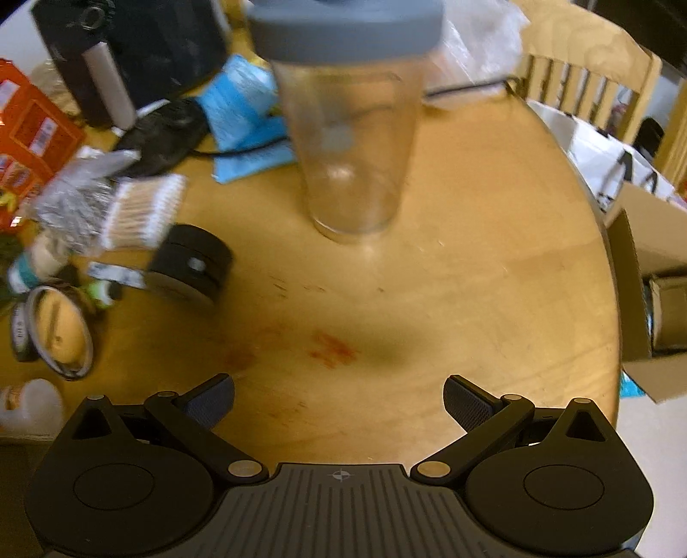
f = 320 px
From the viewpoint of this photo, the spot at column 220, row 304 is 21.8 centimeters away.
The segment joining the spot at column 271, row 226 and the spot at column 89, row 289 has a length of 16.6 centimeters.
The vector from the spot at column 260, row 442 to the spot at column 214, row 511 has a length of 14.9 centimeters.
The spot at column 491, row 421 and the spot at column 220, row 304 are 19.3 centimeters apart.
